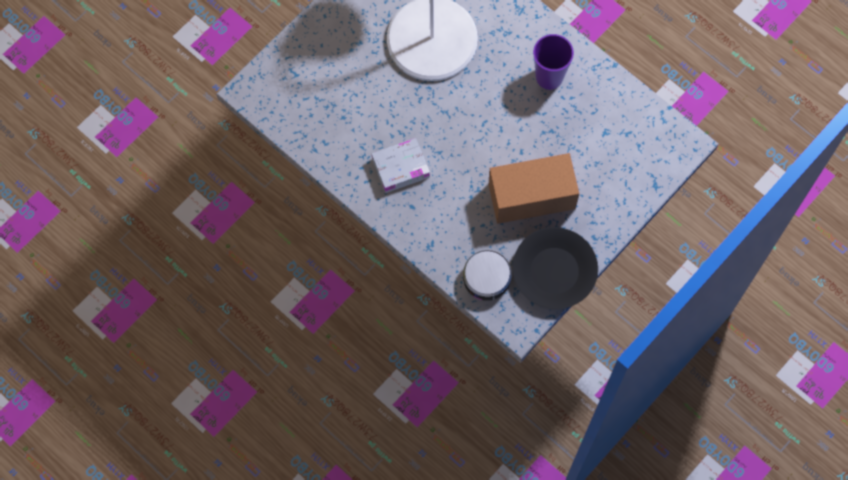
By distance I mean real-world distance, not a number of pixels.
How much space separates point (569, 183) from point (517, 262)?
166 mm

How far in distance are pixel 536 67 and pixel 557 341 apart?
2.812 ft

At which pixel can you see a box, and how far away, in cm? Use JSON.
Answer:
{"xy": [400, 165], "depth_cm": 288.2}

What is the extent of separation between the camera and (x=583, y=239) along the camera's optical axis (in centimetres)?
284.2

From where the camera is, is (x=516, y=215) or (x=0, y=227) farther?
(x=0, y=227)

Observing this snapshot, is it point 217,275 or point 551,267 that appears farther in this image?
point 217,275

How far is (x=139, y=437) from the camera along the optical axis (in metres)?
3.49

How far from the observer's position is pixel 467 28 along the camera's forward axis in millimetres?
2977

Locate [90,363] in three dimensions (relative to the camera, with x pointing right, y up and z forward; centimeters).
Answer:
(-73.5, -27.2, 354.2)

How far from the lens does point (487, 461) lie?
346.6 cm

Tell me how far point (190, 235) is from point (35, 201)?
14.45 inches

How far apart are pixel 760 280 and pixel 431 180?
1.03 metres

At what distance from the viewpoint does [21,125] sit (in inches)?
146.54

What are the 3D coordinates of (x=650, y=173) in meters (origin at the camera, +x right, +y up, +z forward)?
(0.409, 0.120, 2.903)

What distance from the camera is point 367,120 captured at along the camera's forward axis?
294.0cm

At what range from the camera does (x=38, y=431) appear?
3494 mm

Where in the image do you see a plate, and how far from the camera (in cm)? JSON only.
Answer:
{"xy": [555, 268], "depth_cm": 284.3}

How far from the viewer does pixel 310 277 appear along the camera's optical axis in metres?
3.60

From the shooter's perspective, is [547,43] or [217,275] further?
[217,275]
